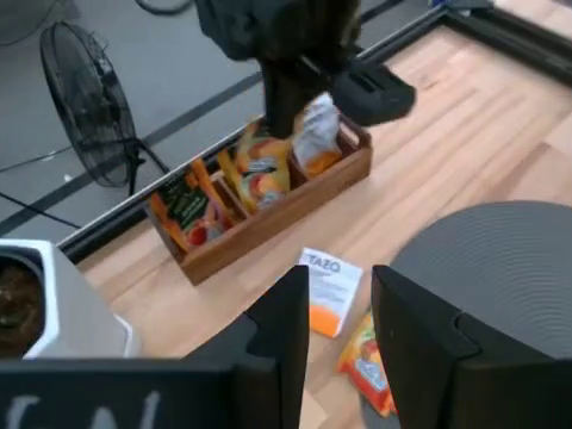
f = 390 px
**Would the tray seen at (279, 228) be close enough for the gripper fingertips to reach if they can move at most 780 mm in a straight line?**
Yes

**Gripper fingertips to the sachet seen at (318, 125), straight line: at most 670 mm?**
Yes

